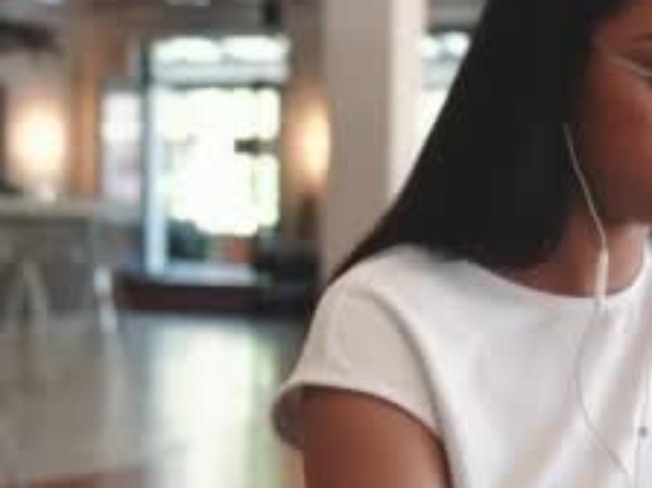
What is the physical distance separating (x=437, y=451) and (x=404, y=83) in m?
8.30

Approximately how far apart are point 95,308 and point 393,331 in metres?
14.2

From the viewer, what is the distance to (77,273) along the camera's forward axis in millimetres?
14757

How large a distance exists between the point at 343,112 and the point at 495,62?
819cm

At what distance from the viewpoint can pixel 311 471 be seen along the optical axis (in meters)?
1.09

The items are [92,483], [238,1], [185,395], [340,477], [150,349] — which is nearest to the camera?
[340,477]

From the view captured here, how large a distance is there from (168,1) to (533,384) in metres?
16.3

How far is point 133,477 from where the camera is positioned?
6.88 meters

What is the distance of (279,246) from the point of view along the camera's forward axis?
16.3m

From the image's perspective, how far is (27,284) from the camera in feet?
46.5

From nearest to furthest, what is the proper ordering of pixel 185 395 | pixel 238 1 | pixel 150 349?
1. pixel 185 395
2. pixel 150 349
3. pixel 238 1

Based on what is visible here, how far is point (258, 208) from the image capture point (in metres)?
17.6

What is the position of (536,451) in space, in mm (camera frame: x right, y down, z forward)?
(161, 159, 1182)

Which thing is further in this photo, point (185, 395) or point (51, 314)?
point (51, 314)

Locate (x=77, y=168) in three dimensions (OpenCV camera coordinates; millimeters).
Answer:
(-2748, -837, 17742)

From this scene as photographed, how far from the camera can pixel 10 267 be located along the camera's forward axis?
1402cm

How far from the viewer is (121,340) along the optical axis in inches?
525

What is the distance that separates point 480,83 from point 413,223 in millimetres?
128

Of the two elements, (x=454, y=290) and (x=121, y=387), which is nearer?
(x=454, y=290)

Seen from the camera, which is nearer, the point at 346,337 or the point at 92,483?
the point at 346,337

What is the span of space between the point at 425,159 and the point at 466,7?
48.5 feet

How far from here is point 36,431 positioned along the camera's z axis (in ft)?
26.8

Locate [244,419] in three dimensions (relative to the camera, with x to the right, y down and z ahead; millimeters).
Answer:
(-449, 970, 8650)
